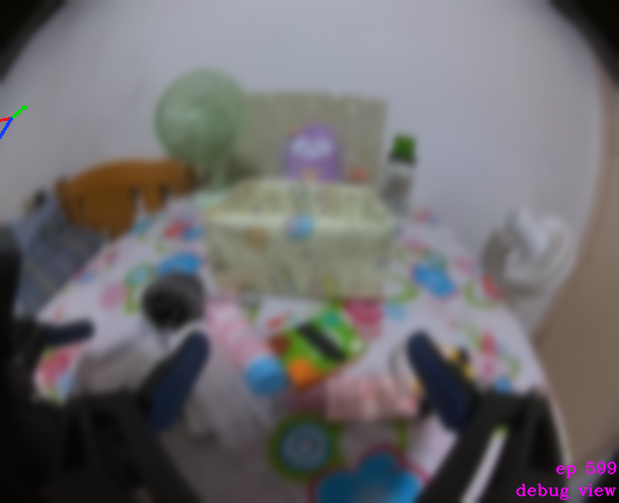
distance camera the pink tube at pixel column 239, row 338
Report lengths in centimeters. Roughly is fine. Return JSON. {"estimate_cm": 19}
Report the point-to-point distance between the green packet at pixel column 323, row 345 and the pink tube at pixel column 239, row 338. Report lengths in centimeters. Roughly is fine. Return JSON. {"estimate_cm": 7}
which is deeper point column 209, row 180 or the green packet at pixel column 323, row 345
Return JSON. {"estimate": "point column 209, row 180"}
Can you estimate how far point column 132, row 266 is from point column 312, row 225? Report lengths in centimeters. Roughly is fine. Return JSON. {"estimate_cm": 30}
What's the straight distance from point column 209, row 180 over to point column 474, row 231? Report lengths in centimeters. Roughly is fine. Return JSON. {"estimate_cm": 89}
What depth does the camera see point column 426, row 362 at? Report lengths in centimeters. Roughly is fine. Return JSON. {"estimate_cm": 9}
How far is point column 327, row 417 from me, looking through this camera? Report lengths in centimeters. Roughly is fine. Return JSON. {"estimate_cm": 15}
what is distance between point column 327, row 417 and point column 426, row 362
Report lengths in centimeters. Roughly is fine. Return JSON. {"estimate_cm": 10}
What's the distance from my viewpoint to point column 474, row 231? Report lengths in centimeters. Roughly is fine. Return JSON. {"estimate_cm": 66}
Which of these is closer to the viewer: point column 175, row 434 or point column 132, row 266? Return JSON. {"estimate": "point column 175, row 434"}
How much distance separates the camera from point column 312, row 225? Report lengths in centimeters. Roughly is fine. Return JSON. {"estimate_cm": 22}
